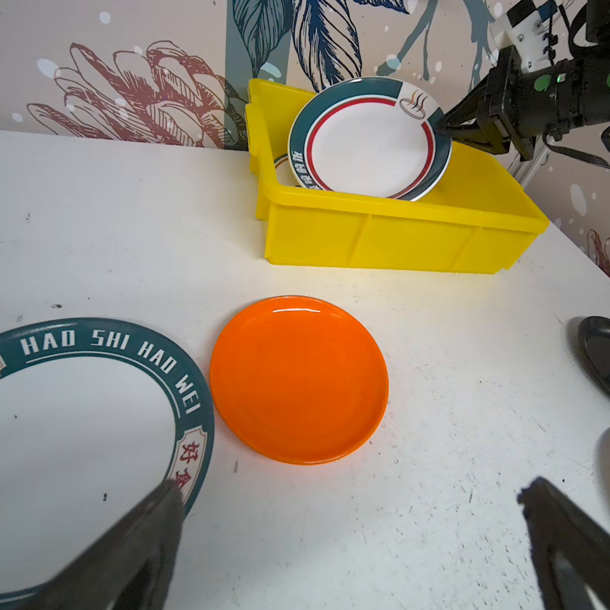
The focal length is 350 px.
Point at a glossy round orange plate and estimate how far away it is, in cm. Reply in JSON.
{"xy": [299, 377], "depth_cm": 30.2}
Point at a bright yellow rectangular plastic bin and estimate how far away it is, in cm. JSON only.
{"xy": [388, 238], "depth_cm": 39.9}
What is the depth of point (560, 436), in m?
0.35
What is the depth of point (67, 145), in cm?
41.1
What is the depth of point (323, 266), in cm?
41.1
